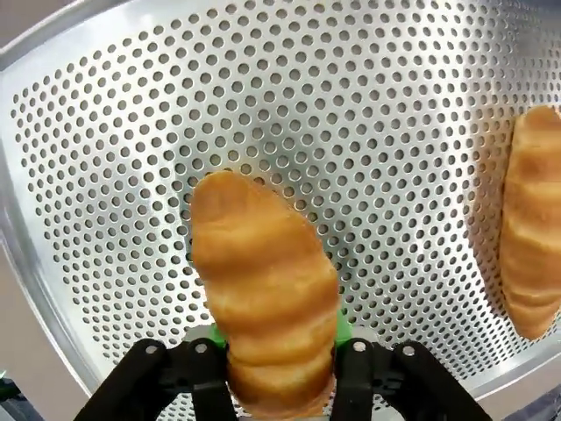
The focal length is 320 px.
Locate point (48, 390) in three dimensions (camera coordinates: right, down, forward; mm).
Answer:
(-195, 145, 184)

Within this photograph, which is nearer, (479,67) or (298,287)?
(298,287)

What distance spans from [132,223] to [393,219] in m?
0.12

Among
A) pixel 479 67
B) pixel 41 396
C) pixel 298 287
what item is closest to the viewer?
pixel 298 287

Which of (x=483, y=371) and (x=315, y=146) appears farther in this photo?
(x=483, y=371)

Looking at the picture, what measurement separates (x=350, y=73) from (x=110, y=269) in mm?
151

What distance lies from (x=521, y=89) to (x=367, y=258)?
5.06 inches

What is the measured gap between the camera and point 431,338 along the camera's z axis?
0.17 meters

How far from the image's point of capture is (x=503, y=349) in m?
0.19

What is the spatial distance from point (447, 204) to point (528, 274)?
0.06 metres

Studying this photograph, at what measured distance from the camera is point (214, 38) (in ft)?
0.38

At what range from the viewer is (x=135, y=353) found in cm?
9.3

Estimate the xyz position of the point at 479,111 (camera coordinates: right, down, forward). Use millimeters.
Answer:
(100, -53, 132)

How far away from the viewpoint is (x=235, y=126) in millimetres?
130

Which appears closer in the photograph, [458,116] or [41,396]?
[458,116]

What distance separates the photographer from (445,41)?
0.12 m

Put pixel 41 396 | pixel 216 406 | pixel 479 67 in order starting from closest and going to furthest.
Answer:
pixel 216 406
pixel 479 67
pixel 41 396

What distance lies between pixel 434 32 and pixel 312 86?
6.6 centimetres

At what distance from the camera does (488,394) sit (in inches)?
7.49

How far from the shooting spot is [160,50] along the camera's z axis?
0.12 m

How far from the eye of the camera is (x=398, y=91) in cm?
12.7

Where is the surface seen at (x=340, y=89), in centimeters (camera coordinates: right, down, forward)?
(2.5, -5.5, 12.6)

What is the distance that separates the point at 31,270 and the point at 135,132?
0.360 ft
